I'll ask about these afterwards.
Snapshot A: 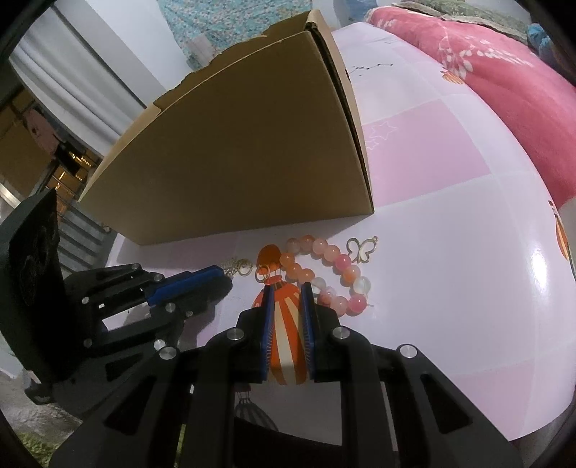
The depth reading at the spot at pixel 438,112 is 12.7 cm.
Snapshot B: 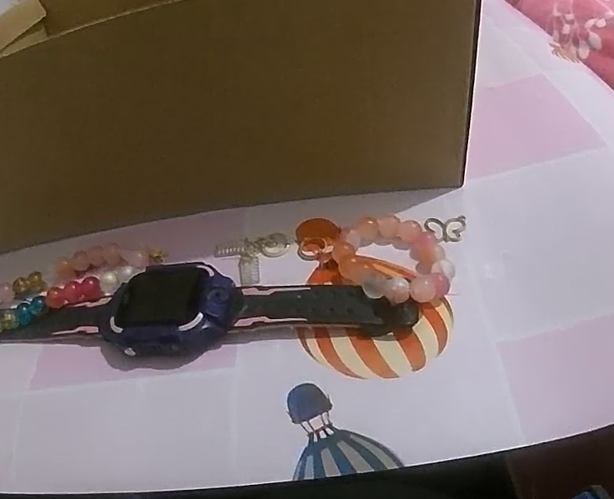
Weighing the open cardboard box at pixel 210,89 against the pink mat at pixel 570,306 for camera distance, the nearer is the pink mat.
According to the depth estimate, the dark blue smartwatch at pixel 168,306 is 19.7 cm from the camera.
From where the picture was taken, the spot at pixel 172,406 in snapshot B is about 17.9 cm away.
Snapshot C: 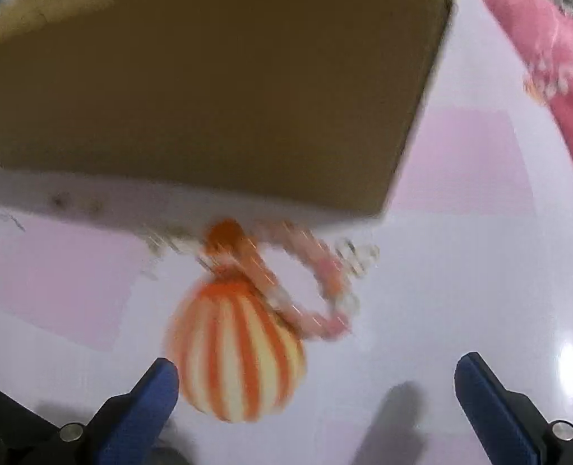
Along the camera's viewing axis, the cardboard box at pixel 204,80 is 11.6 cm out.
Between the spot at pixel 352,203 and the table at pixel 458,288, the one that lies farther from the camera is the spot at pixel 352,203.
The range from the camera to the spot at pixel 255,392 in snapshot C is 12.7 cm.
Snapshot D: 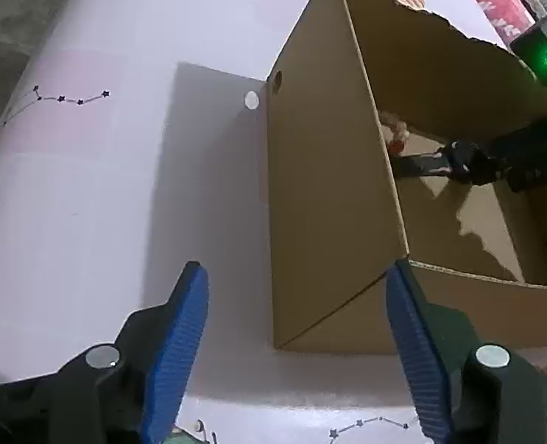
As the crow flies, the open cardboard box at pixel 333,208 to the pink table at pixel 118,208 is 11.7 cm.
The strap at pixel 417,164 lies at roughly 36.2 cm from the camera.
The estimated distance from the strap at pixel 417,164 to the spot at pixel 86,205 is 26.0 cm.
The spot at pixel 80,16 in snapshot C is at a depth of 9.2 cm.
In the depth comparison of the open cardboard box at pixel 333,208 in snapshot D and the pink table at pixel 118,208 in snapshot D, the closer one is the open cardboard box.
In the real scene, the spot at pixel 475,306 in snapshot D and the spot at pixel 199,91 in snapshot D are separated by 22.9 cm, point to point.
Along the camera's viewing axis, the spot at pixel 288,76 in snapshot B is 20.8 cm out.
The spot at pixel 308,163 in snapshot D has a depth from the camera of 24.0 cm.
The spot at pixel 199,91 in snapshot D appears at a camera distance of 30.9 cm.
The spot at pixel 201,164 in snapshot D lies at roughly 27.8 cm from the camera.
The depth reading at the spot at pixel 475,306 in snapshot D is 19.0 cm.
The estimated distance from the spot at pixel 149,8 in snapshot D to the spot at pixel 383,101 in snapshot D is 21.4 cm.
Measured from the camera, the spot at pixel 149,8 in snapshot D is 33.3 cm away.
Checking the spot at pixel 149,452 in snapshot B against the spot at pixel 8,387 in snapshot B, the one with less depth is the spot at pixel 149,452 in snapshot B.
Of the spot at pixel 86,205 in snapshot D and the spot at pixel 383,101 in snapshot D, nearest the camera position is the spot at pixel 86,205 in snapshot D.
